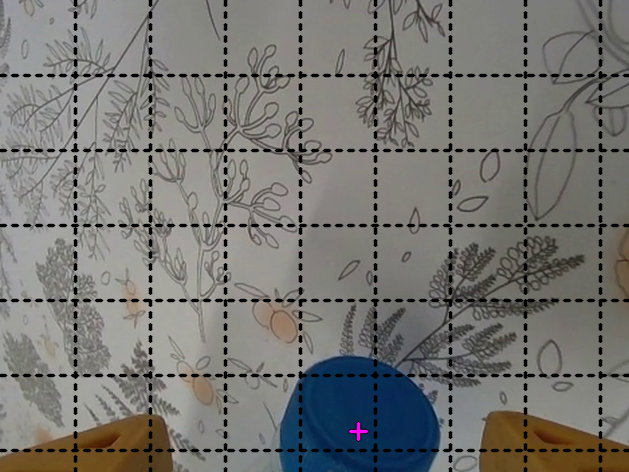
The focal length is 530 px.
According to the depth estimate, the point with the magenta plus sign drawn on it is 102 mm from the camera.
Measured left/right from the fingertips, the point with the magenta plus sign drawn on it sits 6 mm right.
